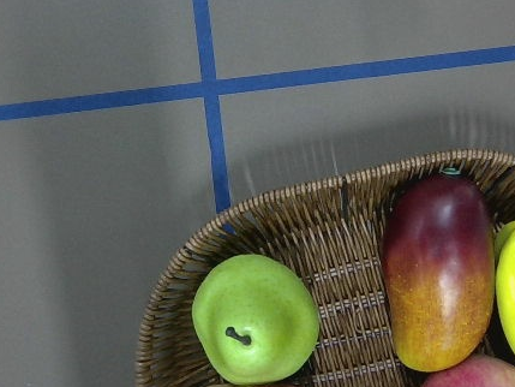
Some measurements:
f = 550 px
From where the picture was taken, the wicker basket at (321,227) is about 35.9 cm away.
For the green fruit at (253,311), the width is 6.8 cm.
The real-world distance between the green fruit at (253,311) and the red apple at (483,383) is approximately 13.2 cm.
